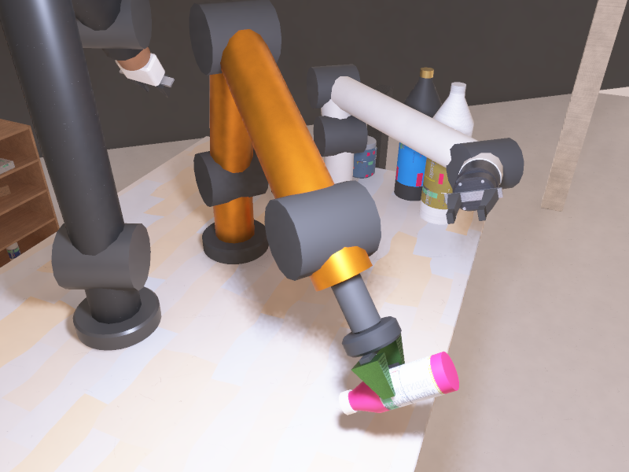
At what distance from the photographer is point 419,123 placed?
1.016 m

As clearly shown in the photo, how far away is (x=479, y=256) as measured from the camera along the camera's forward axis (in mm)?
2672

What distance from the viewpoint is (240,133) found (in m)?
0.935

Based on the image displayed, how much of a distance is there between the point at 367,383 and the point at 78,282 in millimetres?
472

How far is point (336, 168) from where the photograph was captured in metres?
1.226

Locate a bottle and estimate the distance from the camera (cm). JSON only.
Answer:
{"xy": [406, 385], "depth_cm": 65.0}

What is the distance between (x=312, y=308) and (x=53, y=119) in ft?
1.712

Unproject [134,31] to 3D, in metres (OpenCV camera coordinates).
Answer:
(-0.288, -0.327, 0.851)

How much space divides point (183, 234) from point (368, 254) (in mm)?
597

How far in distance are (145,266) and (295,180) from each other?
1.128ft

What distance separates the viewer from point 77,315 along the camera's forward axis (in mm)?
892

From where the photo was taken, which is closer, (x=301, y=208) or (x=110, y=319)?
(x=301, y=208)

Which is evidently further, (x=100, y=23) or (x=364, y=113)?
(x=364, y=113)

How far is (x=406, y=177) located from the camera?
1.289 meters

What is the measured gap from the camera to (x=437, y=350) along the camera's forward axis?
88.4cm

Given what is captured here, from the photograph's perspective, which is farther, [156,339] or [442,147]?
[442,147]

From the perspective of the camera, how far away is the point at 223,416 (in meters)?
0.765

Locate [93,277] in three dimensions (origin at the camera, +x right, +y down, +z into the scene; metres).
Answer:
(-0.335, 0.063, 0.807)
